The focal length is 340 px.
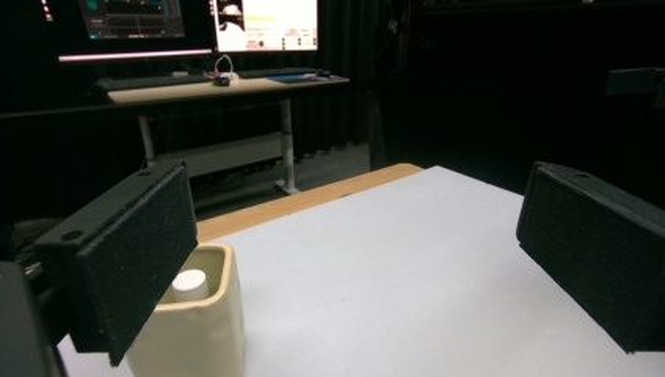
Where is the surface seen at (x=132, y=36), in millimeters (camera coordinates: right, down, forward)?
(-824, -627, 1391)

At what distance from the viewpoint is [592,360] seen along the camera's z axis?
0.323 metres

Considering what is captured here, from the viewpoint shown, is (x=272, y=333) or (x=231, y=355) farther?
(x=272, y=333)

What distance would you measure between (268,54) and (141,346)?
5.652 feet

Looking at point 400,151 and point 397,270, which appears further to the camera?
point 400,151

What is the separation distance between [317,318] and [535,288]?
269mm

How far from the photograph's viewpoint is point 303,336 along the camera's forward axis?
351 mm

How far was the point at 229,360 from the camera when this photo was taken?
270 millimetres

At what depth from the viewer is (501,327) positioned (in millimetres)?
359

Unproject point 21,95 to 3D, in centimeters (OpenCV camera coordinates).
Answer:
(-139.8, -42.3, 151.9)

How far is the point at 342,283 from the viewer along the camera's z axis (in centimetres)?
42.5

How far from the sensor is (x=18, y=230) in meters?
1.805

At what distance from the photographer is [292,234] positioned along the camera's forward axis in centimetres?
52.5

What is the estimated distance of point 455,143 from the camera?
1359 mm

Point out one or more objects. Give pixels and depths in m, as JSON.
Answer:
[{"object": "cup", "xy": [195, 330], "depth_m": 0.243}]

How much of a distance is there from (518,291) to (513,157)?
827 millimetres

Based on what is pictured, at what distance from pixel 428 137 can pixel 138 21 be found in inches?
51.80

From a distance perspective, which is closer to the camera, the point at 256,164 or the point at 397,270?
the point at 397,270
